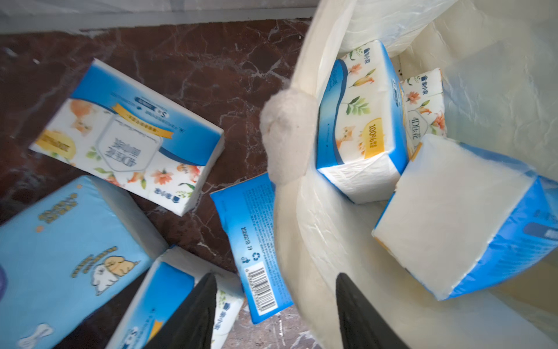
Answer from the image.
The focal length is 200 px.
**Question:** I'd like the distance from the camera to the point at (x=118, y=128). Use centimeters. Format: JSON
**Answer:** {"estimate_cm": 17.5}

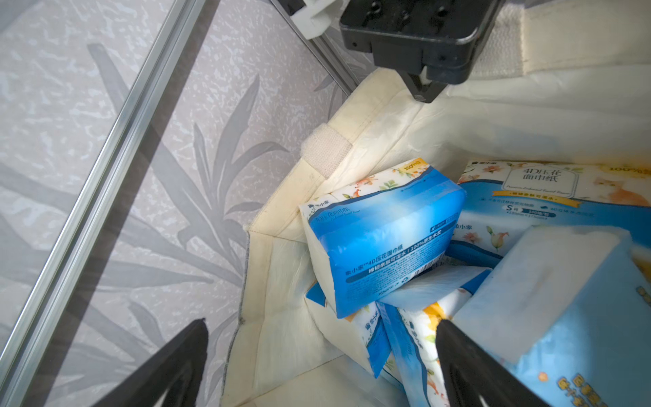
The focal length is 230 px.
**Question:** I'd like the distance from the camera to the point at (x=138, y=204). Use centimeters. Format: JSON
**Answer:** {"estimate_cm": 31.9}

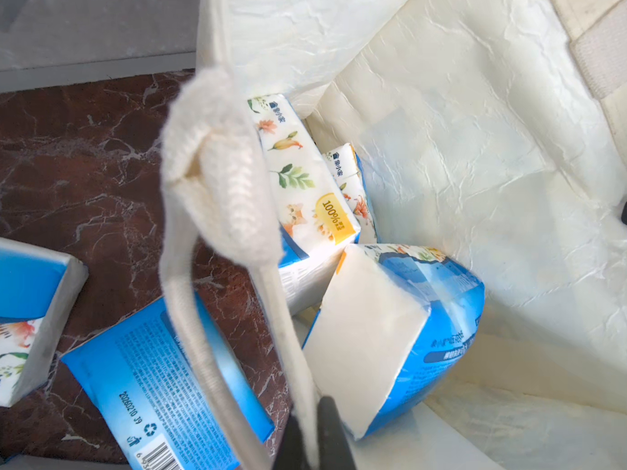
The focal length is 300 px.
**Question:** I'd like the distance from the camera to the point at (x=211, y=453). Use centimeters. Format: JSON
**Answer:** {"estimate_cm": 21.8}

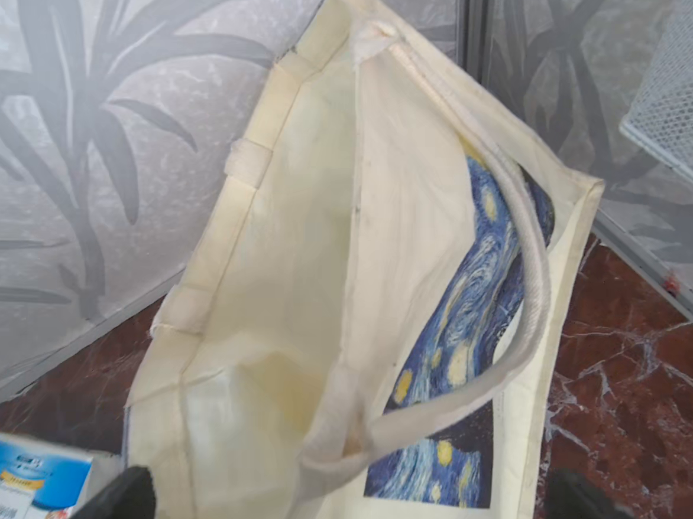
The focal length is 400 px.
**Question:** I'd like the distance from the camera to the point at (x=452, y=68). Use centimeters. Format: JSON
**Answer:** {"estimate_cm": 25.2}

